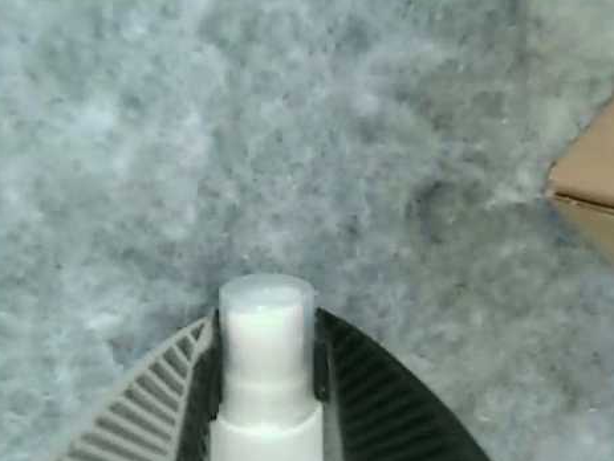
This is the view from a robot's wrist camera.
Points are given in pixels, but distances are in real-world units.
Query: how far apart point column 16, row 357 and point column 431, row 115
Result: Around 0.096 meters.
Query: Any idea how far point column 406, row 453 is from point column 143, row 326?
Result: That's roughly 0.060 meters.
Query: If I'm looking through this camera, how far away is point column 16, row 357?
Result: About 0.119 meters.
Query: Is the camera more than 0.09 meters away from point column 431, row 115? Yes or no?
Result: Yes
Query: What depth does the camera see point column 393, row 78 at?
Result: Roughly 0.118 meters.
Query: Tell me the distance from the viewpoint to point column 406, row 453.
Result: Point column 406, row 453 sits about 0.091 meters away.
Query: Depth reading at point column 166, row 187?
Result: That's 0.116 meters.
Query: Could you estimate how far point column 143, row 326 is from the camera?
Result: 0.122 meters, roughly.
